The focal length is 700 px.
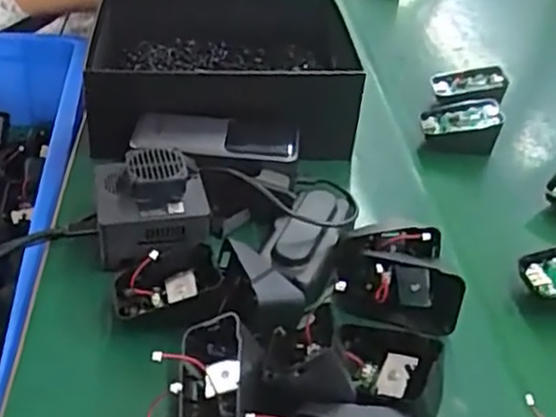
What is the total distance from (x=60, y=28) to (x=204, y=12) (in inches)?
11.82

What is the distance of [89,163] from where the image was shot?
578 mm

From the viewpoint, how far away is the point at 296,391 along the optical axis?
0.38 meters

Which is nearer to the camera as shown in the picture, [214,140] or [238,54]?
[214,140]

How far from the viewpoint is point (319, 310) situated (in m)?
0.43

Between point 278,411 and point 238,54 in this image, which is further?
point 238,54

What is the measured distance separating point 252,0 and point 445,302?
0.38 m

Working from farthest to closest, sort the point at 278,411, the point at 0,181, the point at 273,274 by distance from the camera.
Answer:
the point at 0,181 > the point at 273,274 > the point at 278,411

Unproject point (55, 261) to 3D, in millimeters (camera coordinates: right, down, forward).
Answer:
(-160, 39, 493)

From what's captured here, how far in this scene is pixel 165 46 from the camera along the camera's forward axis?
0.69 m

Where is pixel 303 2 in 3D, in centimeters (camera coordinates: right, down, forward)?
(2.6, -21.1, 70.7)

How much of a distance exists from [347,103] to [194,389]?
285mm

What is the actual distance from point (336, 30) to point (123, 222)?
35.6 centimetres

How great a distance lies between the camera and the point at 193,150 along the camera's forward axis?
20.93 inches

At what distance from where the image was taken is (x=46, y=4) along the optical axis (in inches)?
31.64

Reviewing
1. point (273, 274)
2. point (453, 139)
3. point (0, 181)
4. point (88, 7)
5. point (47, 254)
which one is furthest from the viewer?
point (88, 7)

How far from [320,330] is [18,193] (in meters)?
0.42

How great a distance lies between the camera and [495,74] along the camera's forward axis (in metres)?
0.73

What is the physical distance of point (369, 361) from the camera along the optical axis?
16.95 inches

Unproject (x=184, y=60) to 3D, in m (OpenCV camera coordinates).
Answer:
(-0.093, -0.149, 0.688)

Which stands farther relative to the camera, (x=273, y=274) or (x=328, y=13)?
(x=328, y=13)

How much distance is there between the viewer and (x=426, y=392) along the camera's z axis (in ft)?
1.28

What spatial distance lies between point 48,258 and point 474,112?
0.41 meters
